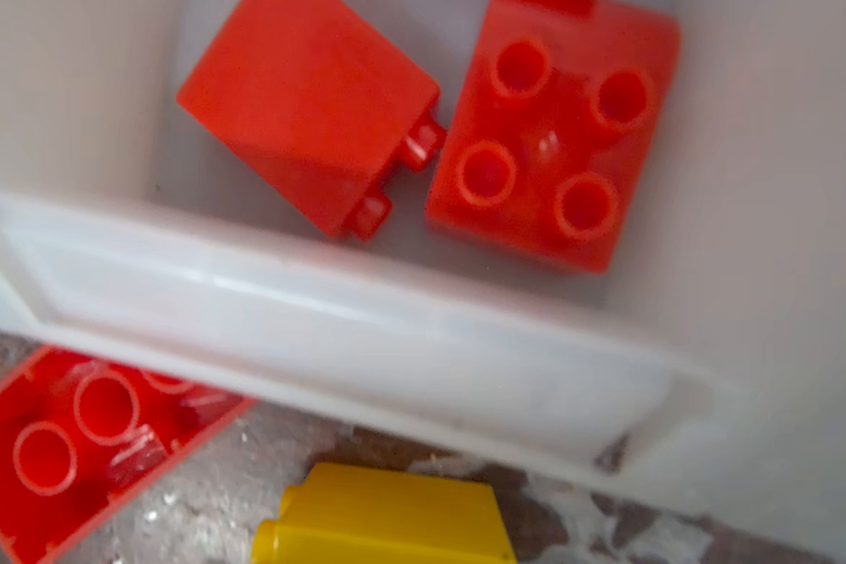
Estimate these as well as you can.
object width the red lego at pixel (311, 96) - 0.040 m.
